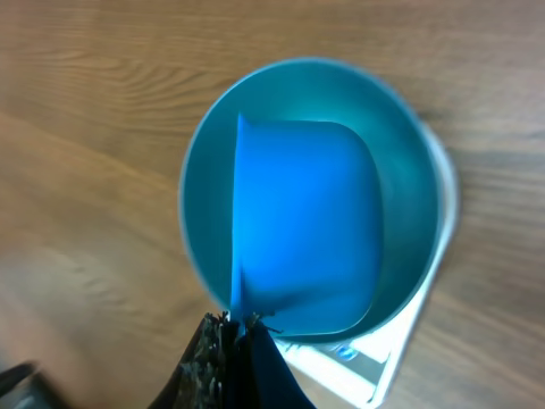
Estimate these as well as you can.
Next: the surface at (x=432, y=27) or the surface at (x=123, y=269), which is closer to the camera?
The surface at (x=432, y=27).

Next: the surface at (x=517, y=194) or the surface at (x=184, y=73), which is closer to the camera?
The surface at (x=517, y=194).

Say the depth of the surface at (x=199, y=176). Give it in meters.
Around 0.262 m.

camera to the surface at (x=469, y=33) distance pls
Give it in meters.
Around 0.263 m.

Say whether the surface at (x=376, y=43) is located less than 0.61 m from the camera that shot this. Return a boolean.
True

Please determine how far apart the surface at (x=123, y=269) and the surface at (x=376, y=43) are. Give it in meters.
Around 0.367 m.

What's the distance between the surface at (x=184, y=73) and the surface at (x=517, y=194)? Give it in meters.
Around 0.319 m.

